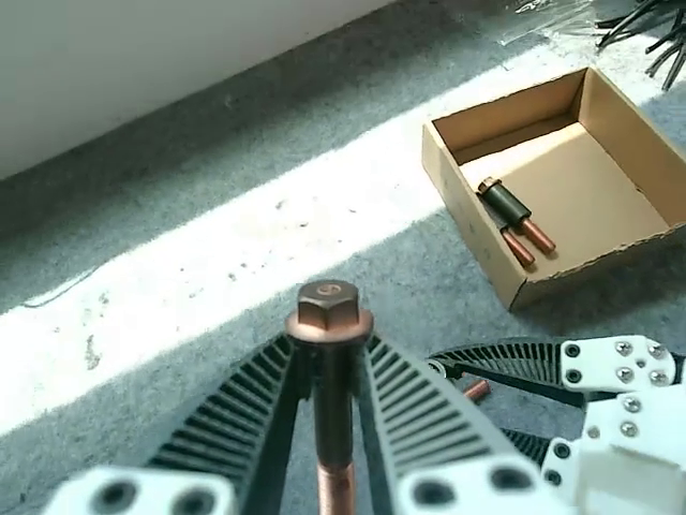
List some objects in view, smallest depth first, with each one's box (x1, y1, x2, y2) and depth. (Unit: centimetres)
- cardboard box: [422, 69, 686, 309]; 39.9 cm
- black cable: [594, 15, 627, 30]; 47.4 cm

